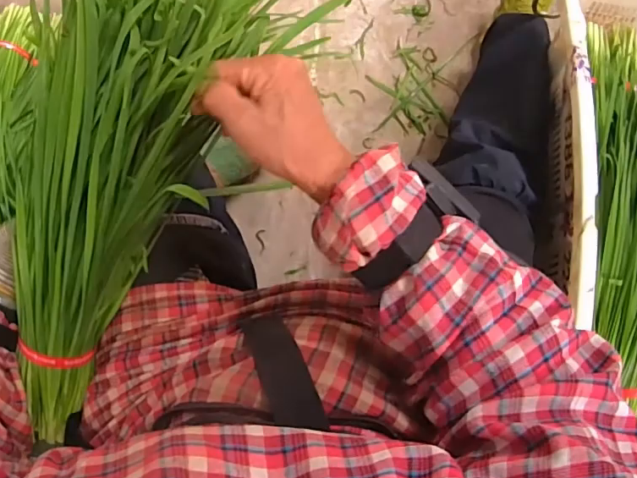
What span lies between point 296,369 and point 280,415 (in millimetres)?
36

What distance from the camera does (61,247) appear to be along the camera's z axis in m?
0.346

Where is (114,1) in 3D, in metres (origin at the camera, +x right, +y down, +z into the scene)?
(-0.145, -0.171, 0.328)

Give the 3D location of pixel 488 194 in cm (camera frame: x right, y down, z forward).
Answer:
(20.7, -4.5, 60.6)

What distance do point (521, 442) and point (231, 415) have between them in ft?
0.606

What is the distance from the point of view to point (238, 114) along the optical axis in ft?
1.031

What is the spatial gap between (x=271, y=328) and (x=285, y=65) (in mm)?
192

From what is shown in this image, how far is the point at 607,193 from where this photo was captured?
0.567m

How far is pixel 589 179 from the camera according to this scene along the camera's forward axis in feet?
1.733

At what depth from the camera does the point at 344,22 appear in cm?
93.2

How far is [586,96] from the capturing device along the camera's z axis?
542 millimetres

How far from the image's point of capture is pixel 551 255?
630 millimetres

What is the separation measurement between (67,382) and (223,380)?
15.6 cm

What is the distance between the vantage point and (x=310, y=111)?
328 mm

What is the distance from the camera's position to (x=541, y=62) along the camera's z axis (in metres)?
0.723

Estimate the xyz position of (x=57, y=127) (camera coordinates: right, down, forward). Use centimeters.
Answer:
(-18.4, -7.6, 32.9)
